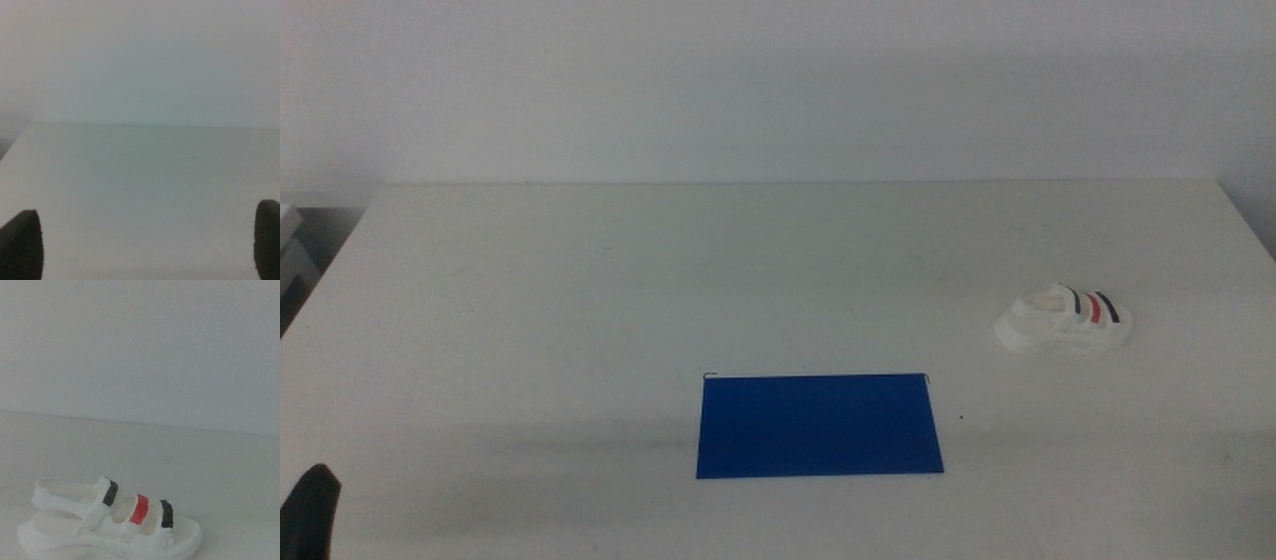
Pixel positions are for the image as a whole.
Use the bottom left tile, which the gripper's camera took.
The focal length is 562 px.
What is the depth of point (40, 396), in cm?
63.2
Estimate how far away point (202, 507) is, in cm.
50.4
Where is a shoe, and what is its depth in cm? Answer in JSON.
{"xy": [111, 523], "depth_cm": 41.2}
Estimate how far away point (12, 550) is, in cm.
41.8
